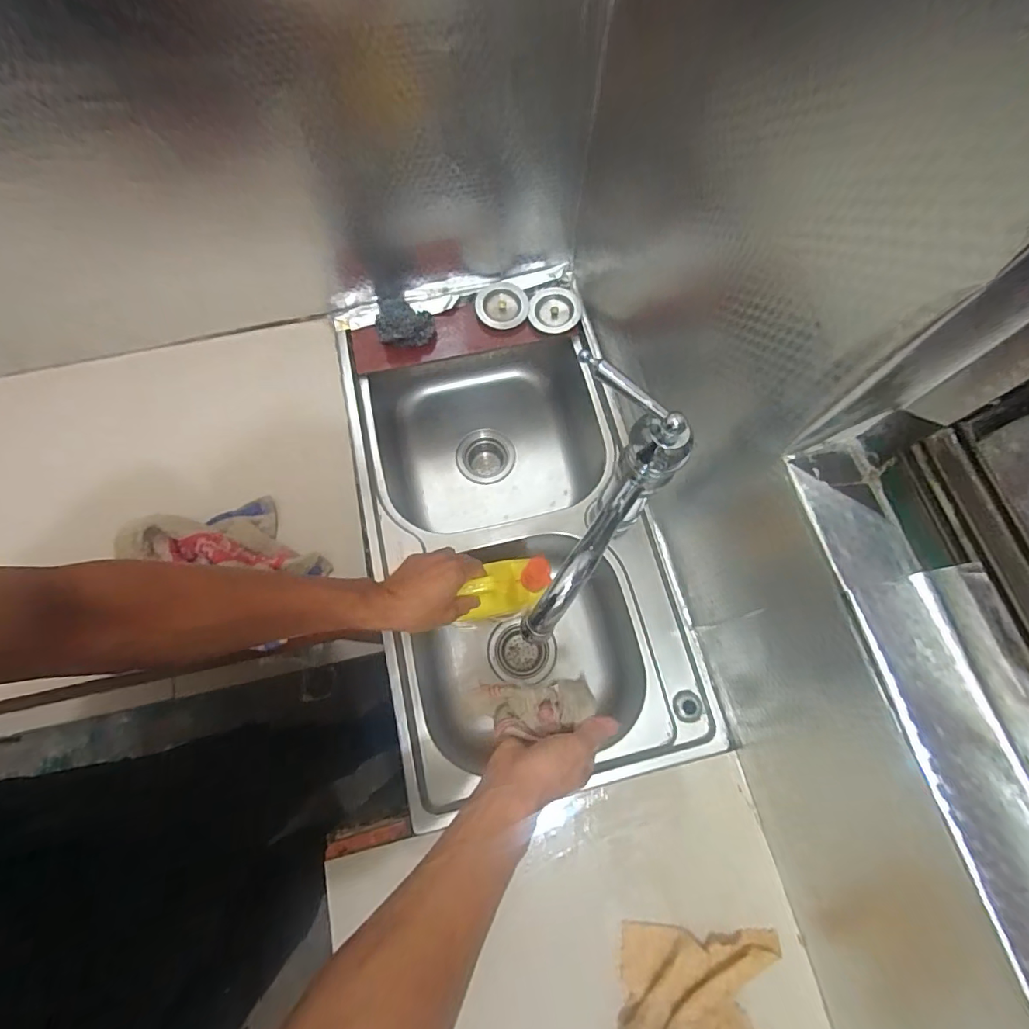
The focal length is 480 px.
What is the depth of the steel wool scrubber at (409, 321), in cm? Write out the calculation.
Edges: (375, 323), (435, 323)
Physical size: about 9.5 cm
Apparent size = 435 - 375 = 60 px
Depth = focal length * physical size / apparent size = 480 * 9.5 / 60 = 76.0 cm
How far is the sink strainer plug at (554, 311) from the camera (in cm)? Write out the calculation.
Edges: (528, 311), (582, 311)
Physical size: about 8.7 cm
Apparent size = 582 - 528 = 54 px
Depth = focal length * physical size / apparent size = 480 * 8.7 / 54 = 77.3 cm
